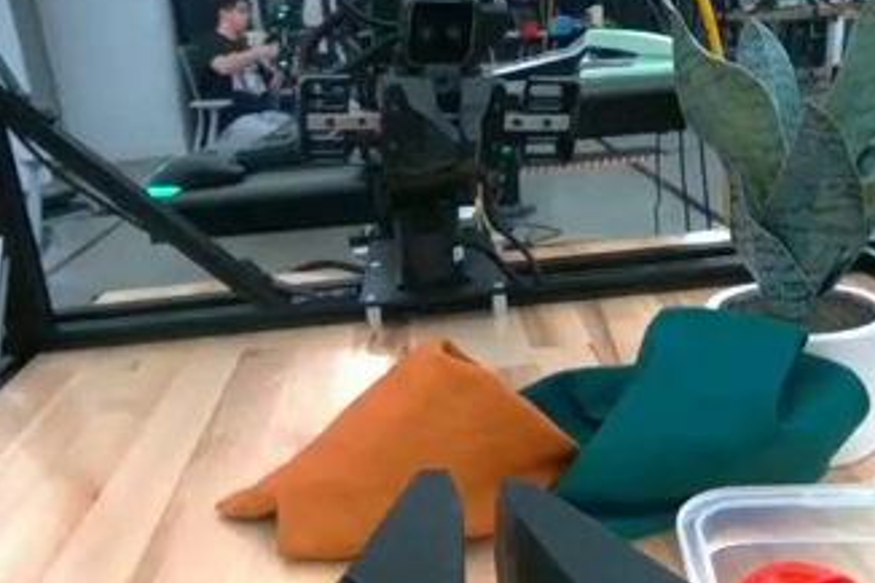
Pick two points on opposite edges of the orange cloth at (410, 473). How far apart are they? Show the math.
Real size ≈ 13.0 cm
Edges: (305, 557), (514, 392)
Size in the image = √((514 - 305)² + (557 - 392)²) = 266 px
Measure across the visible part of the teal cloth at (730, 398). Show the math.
Real size ≈ 12.2 cm
Edges: (579, 446), (835, 365)
Size in the image = √((835 - 579)² + (446 - 365)²) = 269 px
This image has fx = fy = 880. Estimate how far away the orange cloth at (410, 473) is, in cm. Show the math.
Depth = focal length × real size / size in the image = 880 × 13.0 / 266 = 43.0 cm
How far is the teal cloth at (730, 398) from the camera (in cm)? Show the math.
Depth = focal length × real size / size in the image = 880 × 12.2 / 269 = 39.9 cm
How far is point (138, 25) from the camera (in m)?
4.659
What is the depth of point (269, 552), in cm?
44.9
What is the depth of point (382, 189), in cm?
75.1
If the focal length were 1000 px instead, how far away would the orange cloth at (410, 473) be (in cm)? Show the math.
Depth = focal length × real size / size in the image = 1000 × 13.0 / 266 = 48.9 cm
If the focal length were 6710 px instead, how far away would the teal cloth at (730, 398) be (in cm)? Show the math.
Depth = focal length × real size / size in the image = 6710 × 12.2 / 269 = 304.3 cm
